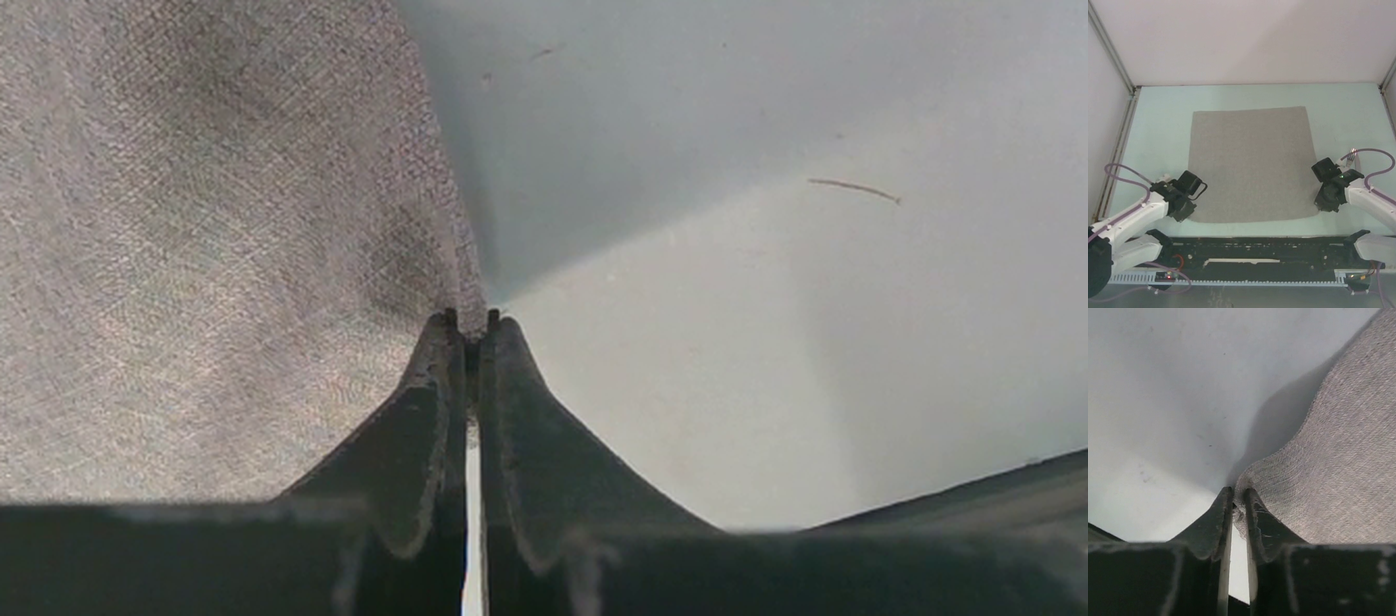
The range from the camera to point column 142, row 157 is 5 inches.
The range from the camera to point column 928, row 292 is 6 inches.
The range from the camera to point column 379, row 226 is 6 inches.
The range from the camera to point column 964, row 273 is 6 inches.
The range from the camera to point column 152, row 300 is 6 inches.
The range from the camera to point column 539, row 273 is 6 inches.
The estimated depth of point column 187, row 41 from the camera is 5 inches.
